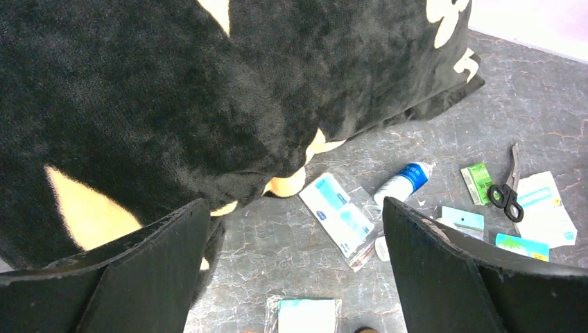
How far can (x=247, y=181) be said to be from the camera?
277 mm

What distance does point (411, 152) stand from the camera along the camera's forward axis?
1.463 ft

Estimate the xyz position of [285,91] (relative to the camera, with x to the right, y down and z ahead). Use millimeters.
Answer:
(-11, -62, 244)

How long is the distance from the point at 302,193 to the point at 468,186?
0.841 feet

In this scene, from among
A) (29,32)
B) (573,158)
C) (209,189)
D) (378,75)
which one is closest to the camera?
(29,32)

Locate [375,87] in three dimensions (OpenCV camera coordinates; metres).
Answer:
(0.082, -0.086, 0.322)

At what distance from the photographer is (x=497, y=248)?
8.5 centimetres

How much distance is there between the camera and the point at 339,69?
0.273m

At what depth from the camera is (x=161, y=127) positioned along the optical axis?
0.662 ft

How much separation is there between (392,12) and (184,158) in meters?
0.224

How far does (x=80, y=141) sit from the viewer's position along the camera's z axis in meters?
0.180

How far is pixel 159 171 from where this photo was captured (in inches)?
7.95

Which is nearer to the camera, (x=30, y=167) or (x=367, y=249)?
(x=30, y=167)

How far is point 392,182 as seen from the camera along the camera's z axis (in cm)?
38.5

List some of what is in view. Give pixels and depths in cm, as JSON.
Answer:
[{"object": "pillow", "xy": [173, 91], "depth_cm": 20.0}]

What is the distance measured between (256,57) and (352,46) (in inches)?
3.80

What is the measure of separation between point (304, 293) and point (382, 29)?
29.7cm

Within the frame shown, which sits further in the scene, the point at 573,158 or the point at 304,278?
the point at 573,158
